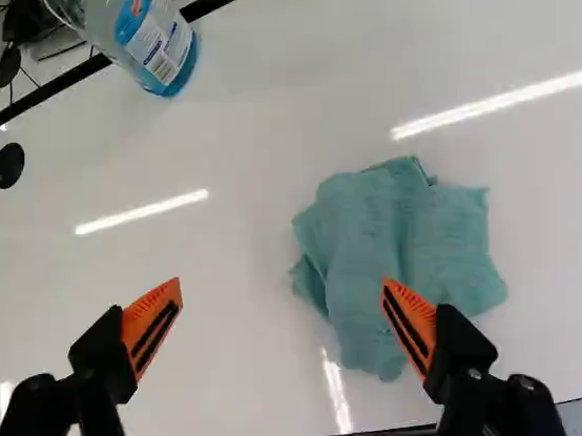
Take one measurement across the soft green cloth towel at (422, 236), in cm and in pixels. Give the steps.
True size ≈ 20.7 cm
Opposite edges: (317, 308), (484, 196)
Apparent size = √((484 − 317)² + (308 − 196)²) = 201 px
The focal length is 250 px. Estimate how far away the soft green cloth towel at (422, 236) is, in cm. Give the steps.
Distance = focal length × true size / apparent size = 250 × 20.7 / 201 = 25.7 cm
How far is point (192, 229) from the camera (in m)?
0.332
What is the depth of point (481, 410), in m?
0.089
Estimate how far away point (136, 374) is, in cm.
12.5
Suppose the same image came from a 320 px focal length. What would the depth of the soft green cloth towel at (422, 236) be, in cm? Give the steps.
Distance = focal length × true size / apparent size = 320 × 20.7 / 201 = 33.0 cm
